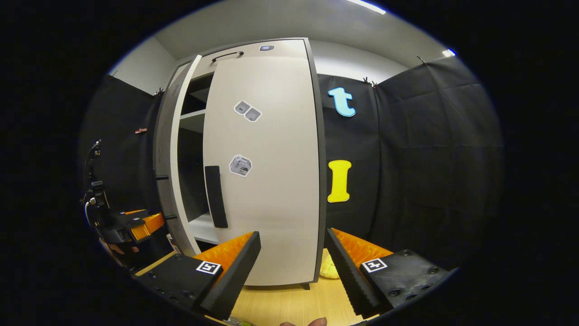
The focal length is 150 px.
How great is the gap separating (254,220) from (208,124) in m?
0.290

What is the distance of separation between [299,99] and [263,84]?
0.104m

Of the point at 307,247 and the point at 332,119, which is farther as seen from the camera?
the point at 332,119

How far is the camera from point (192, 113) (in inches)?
14.03

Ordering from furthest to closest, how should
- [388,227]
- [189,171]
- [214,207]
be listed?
1. [388,227]
2. [189,171]
3. [214,207]

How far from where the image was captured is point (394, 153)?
85.2 cm

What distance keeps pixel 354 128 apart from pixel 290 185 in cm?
88.8

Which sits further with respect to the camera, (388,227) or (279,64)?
(388,227)

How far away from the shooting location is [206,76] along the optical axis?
1.099ft

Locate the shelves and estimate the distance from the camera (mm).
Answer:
(192, 115), 356 mm

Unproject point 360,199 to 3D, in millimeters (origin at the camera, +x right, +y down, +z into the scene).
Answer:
(527, 282, 987)

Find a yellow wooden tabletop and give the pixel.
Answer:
[280,299]

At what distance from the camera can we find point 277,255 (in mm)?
333

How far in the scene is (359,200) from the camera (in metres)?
0.986

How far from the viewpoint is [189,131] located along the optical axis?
1.654 feet

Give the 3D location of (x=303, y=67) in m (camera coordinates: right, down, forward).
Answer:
(0.036, -0.311, 0.314)

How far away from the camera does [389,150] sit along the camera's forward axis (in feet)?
2.951

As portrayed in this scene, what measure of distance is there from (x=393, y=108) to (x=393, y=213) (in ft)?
2.892

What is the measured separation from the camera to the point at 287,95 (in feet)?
1.024
